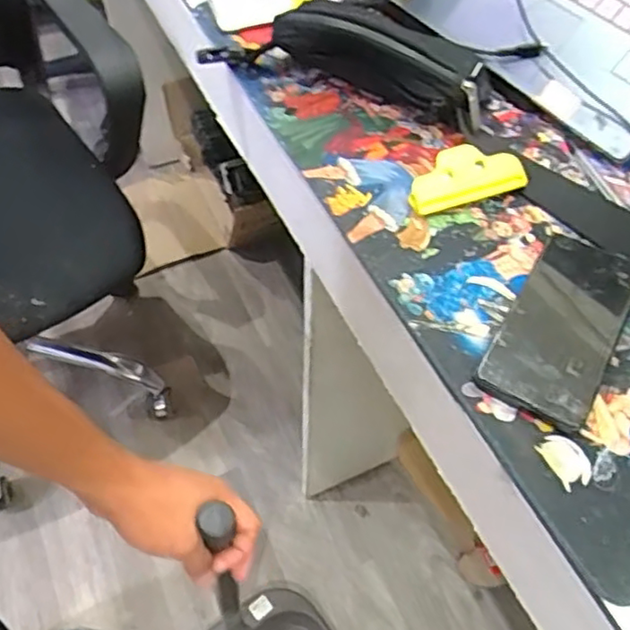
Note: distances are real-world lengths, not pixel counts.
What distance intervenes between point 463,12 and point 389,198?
254 millimetres

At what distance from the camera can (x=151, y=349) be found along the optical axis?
1323 mm

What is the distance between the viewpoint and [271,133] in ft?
1.899

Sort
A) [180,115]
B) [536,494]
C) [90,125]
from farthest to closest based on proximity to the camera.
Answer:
[90,125] → [180,115] → [536,494]

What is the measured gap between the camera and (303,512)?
1.143 m

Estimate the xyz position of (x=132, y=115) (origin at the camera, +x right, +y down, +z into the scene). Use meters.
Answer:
(-0.238, -0.261, 0.815)

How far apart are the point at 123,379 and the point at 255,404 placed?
0.264 meters

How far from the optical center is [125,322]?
4.502ft

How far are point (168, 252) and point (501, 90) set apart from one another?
3.310ft

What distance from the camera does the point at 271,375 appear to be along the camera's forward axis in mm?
1311

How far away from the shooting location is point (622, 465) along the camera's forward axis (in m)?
0.389

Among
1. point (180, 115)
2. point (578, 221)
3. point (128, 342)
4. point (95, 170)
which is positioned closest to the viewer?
point (578, 221)

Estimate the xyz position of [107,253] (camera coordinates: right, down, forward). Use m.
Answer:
(-0.286, -0.085, 0.865)

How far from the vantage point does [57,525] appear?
1128 millimetres

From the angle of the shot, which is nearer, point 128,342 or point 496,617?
point 496,617

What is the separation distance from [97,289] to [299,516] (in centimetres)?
56.0

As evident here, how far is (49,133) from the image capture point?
3.136 ft

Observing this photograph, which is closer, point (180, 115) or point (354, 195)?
point (354, 195)

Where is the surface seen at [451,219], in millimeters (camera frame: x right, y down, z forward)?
(110, -78, 507)

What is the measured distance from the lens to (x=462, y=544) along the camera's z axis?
107.0 centimetres

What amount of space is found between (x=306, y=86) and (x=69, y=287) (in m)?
0.440

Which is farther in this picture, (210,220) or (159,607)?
(210,220)

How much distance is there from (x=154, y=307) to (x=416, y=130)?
942mm
